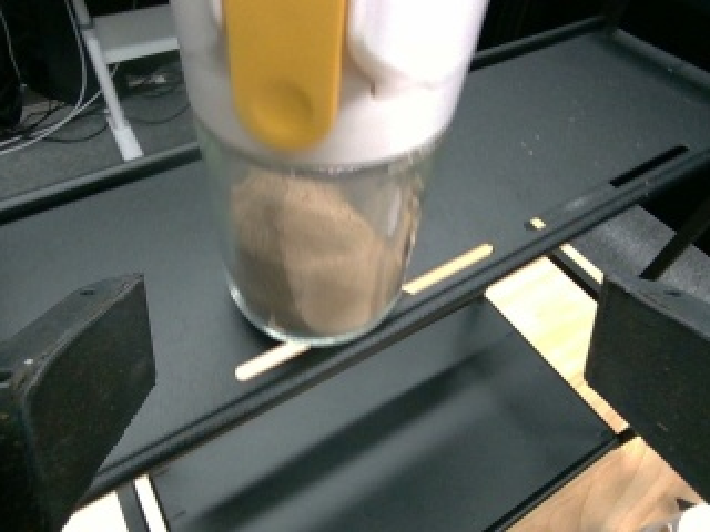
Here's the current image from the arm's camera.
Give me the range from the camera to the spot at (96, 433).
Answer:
7.5 centimetres
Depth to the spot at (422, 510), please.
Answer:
39.9 centimetres
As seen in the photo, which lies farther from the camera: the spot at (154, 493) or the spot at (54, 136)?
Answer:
the spot at (54, 136)
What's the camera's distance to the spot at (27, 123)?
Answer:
180.5 centimetres
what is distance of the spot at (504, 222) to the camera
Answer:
22.3 centimetres
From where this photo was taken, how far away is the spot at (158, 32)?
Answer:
168.4 centimetres
